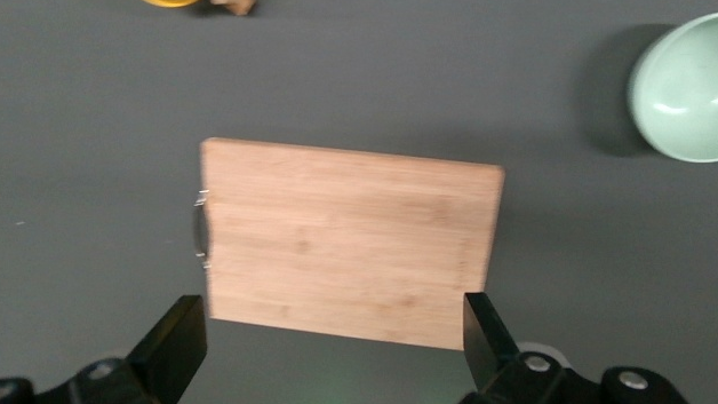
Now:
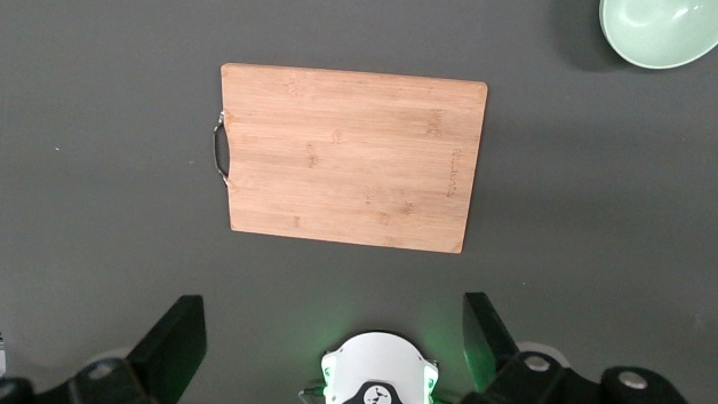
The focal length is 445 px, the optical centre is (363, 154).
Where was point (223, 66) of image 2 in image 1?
[205, 142]
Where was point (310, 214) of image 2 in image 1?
[300, 304]
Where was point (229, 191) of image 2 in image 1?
[210, 276]
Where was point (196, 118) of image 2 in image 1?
[174, 195]
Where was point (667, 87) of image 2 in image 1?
[704, 176]
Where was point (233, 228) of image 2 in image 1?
[214, 315]
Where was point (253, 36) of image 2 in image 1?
[240, 109]
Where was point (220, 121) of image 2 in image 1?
[200, 201]
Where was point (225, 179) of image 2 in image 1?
[206, 262]
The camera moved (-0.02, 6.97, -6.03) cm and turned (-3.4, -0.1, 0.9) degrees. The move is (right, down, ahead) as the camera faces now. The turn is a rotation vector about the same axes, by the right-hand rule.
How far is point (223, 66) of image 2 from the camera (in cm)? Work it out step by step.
Same point in image 1: (205, 142)
Lens distortion: small
With the camera's turn undone = (205, 142) rotated by (3.4, 0.1, -0.9) degrees = (205, 118)
Parallax in y = 118 - 66 = 52 px
Pixels from centre = 118 - 154 = -36 px
Depth = (focal length * move down - pixels from centre * move ahead) / parallax = (445 * 6.97 - (-36) * (-6.03)) / 52 = (3101.65 - 217.08) / 52 = 2884.57 / 52 = 55.5 cm
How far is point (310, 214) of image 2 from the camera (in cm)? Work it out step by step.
Same point in image 1: (300, 304)
Lens distortion: small
With the camera's turn undone = (300, 304) rotated by (3.4, 0.1, -0.9) degrees = (304, 276)
Parallax in y = 276 - 214 = 62 px
Pixels from centre = 276 - 154 = 122 px
Depth = (focal length * move down - pixels from centre * move ahead) / parallax = (445 * 6.97 - 122 * (-6.03)) / 62 = (3101.65 - (-735.66)) / 62 = 3837.31 / 62 = 61.9 cm
